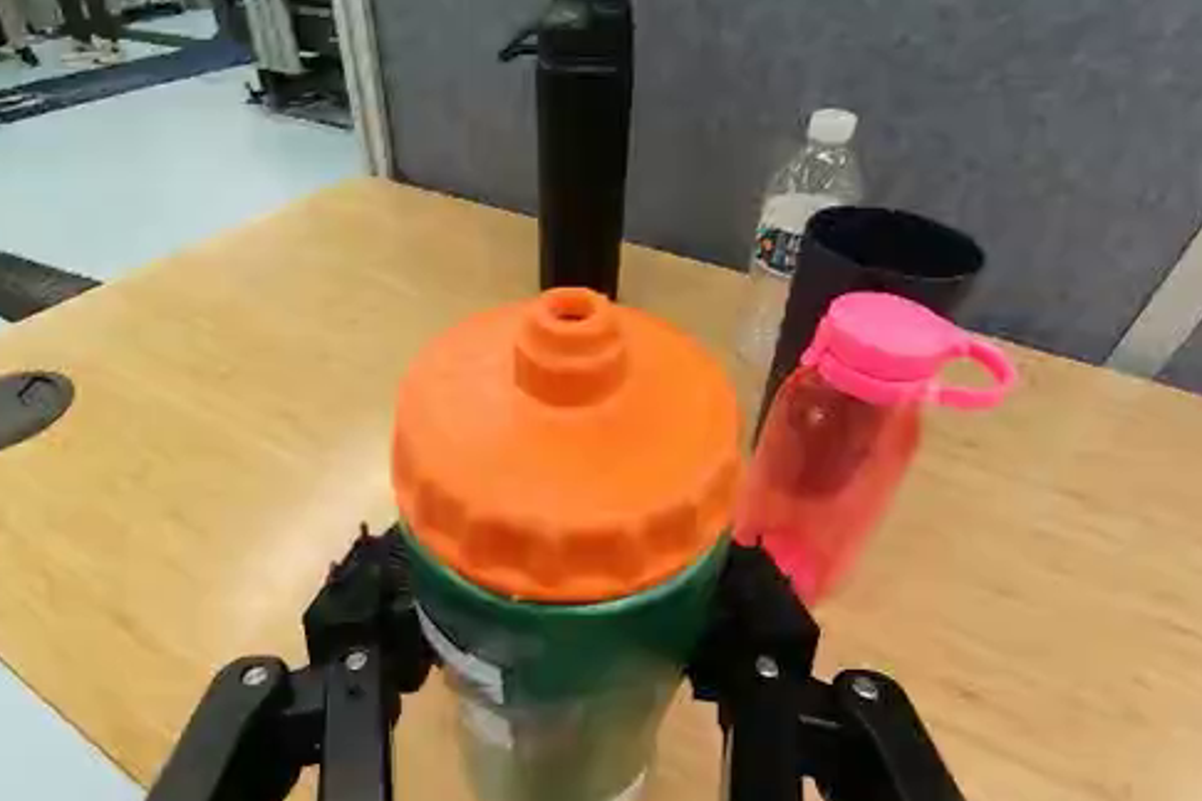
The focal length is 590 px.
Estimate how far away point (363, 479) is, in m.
0.39
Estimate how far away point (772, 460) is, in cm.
28.7
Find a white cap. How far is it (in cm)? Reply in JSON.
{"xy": [831, 127], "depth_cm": 37.8}
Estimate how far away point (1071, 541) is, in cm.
37.0
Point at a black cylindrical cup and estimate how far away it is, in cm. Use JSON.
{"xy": [888, 249], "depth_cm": 34.0}
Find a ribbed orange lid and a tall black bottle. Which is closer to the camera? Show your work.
Ribbed orange lid: pixel (568, 430), depth ≈ 9.7 cm
Tall black bottle: pixel (578, 40), depth ≈ 39.6 cm
Compare the depths: 9.7 < 39.6
Closer: ribbed orange lid
